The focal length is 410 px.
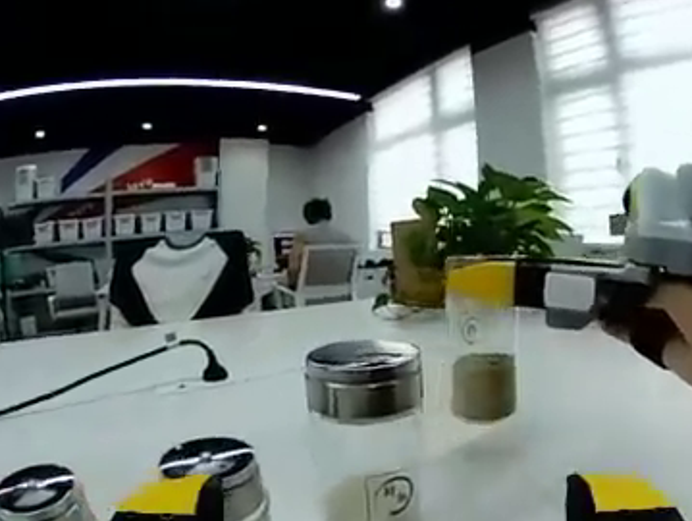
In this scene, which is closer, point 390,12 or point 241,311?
point 241,311

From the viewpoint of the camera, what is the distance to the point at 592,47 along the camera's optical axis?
6.616 feet

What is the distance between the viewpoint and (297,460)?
1.004 ft

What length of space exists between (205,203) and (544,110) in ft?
13.227

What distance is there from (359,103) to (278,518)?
483.3 centimetres

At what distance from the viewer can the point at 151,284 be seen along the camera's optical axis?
1160 millimetres

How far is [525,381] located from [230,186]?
508.9cm

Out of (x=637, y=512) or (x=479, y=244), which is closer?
(x=637, y=512)

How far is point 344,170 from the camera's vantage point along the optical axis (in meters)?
5.025

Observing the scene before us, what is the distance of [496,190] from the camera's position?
92.2 cm

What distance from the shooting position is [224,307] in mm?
1162

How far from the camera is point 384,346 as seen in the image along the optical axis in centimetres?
19.2

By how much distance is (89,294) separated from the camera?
146.67 inches

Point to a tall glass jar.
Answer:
[367, 460]

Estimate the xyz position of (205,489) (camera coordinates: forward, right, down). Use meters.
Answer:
(0.098, -0.043, 0.064)

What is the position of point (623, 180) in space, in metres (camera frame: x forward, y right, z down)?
(1.952, 1.611, -0.521)

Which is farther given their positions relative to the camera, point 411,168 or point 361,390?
point 411,168

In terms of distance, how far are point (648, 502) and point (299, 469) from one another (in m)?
0.271
